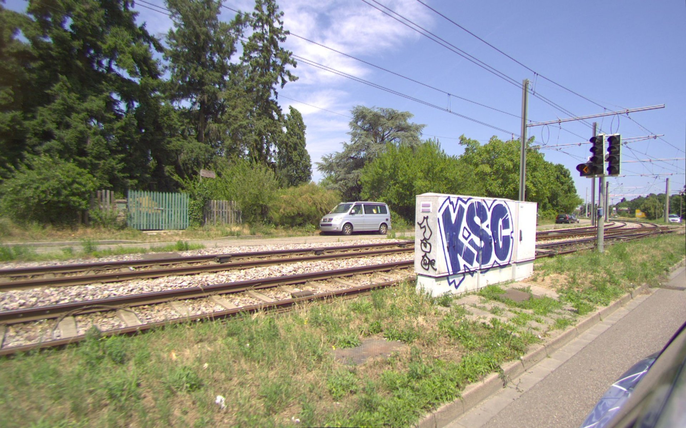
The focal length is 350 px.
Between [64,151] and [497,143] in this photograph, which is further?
[497,143]

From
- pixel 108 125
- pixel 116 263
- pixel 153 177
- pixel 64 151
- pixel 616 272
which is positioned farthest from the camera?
pixel 153 177

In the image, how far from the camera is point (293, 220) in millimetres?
20770

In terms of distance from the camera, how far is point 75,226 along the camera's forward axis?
15018 millimetres

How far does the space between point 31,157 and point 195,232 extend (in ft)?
25.9

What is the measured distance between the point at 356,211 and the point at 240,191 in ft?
22.4

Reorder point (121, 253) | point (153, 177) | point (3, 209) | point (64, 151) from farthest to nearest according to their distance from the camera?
point (153, 177) → point (64, 151) → point (3, 209) → point (121, 253)

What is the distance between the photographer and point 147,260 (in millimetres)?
8440

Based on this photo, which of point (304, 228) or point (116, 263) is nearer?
point (116, 263)

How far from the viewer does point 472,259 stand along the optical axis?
5.29 metres

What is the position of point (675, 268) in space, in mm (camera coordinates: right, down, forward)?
(8861, 1489, 9320)

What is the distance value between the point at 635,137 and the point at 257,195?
22134 mm

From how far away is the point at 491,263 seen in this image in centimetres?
568

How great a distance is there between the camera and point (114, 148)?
19587 mm

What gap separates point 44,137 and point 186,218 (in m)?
8.52

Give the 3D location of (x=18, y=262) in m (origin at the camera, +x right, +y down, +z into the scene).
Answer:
(-7.18, 1.14, 7.96)

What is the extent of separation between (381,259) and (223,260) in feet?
14.1

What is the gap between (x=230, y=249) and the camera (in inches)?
431

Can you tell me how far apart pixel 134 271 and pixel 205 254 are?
318 cm

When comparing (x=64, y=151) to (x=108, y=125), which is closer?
(x=64, y=151)

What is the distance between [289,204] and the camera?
20.2 m

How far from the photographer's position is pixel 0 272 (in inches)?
268

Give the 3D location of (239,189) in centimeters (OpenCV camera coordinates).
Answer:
(-541, -108, 1940)
